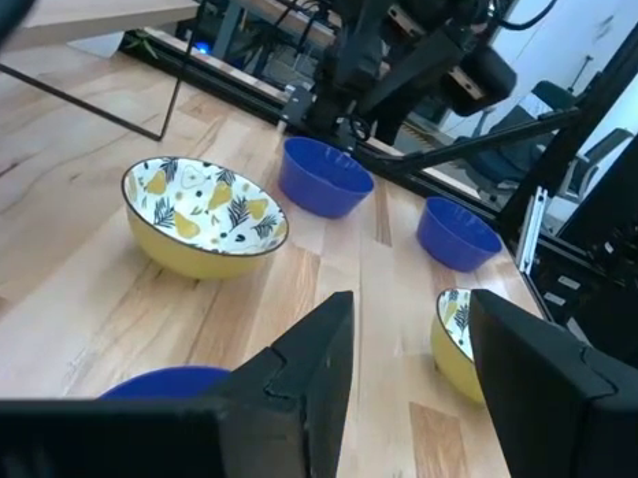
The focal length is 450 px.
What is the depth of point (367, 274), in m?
0.466
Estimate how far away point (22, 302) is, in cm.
25.6
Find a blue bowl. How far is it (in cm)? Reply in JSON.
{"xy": [312, 178], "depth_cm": 48.7}
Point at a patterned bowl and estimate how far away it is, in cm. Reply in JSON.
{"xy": [206, 219], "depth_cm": 37.4}
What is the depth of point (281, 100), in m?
0.738
